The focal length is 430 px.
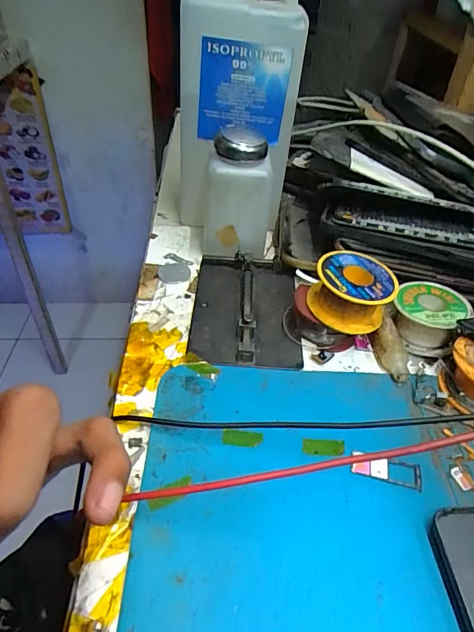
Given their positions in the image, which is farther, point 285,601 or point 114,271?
point 114,271

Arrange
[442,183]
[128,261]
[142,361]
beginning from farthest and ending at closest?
[128,261] → [442,183] → [142,361]

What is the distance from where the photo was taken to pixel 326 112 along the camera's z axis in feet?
1.584

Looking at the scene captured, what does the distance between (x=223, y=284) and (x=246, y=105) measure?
0.479 feet

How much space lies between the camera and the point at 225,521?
0.211 meters

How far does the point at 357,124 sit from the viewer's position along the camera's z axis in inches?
15.20

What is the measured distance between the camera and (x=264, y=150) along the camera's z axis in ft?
1.090

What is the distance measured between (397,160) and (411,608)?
0.328 meters

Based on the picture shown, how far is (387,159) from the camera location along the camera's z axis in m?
0.375

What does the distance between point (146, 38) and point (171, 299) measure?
1.289 m

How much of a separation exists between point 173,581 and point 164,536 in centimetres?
2.0

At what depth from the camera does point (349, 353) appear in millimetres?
306

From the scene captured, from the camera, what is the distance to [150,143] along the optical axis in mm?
1423

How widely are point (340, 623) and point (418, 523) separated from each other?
6.3 cm

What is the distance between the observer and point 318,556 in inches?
8.13

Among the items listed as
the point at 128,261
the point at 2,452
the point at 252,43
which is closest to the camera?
the point at 2,452

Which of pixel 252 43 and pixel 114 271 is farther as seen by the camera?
pixel 114 271

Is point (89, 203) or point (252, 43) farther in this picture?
point (89, 203)

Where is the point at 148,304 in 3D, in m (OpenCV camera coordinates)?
(-0.068, -0.009, 0.332)

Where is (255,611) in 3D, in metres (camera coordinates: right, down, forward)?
(0.008, 0.126, 0.186)

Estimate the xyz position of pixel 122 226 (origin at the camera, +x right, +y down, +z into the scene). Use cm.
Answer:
(-41.0, -32.2, 155.1)

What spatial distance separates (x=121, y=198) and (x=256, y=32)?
4.229ft

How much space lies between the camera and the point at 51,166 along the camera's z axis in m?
1.406
